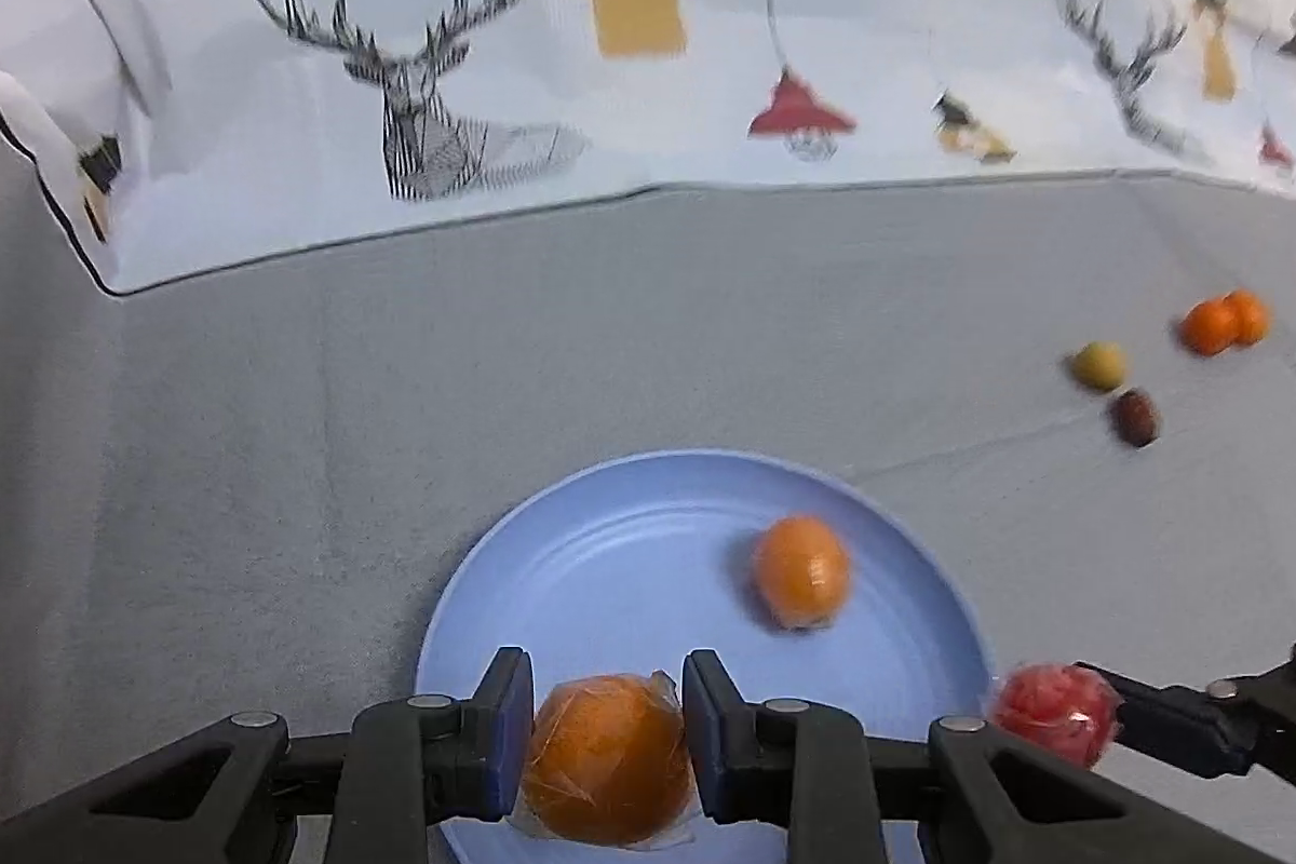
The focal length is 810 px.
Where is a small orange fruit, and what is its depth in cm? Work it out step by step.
Position in the image: (799, 554)
Endpoints: (776, 523), (830, 620)
Size in pixels = √((830 − 776)² + (620 − 523)²) = 111 px
Actual size ≈ 4.0 cm
Distance = focal length × actual size / size in pixels = 810 × 4.0 / 111 = 29.2 cm
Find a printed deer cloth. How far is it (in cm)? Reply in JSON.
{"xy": [320, 32], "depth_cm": 42.5}
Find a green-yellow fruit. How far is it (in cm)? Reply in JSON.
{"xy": [1099, 364], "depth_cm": 37.1}
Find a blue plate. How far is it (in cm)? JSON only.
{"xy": [620, 569], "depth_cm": 29.2}
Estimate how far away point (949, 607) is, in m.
0.27
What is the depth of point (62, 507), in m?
0.29
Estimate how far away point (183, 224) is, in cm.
40.7
